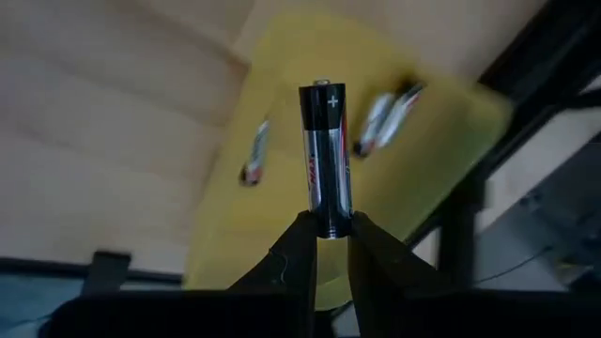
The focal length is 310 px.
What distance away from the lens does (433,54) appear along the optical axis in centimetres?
19.0

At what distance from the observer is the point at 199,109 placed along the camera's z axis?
0.582 feet

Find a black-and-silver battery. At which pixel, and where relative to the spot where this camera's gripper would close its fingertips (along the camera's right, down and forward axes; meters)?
(325, 150), offset (-0.004, -0.024, -0.020)

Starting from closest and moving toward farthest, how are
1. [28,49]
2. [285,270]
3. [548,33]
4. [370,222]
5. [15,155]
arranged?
[285,270] < [370,222] < [28,49] < [15,155] < [548,33]

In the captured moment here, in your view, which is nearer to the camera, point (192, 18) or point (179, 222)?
point (192, 18)

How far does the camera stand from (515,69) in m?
0.20

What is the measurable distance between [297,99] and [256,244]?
0.441 feet

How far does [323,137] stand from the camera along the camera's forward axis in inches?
3.46

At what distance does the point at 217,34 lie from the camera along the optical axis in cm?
15.4

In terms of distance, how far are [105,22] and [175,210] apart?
0.420 ft

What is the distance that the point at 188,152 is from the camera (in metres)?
0.19

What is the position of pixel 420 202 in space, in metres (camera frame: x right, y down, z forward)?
(0.076, 0.020, 0.197)

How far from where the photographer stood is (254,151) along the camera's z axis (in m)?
0.20

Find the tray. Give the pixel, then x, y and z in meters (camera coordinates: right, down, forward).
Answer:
[272, 221], at (-0.025, 0.041, 0.247)

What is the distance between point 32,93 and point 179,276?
0.597ft

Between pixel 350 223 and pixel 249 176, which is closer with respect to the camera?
pixel 350 223

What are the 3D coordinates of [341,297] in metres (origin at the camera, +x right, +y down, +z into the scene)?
(0.030, 0.098, 0.236)

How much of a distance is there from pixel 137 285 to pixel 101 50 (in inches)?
7.80

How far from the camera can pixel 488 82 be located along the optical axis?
0.698 ft
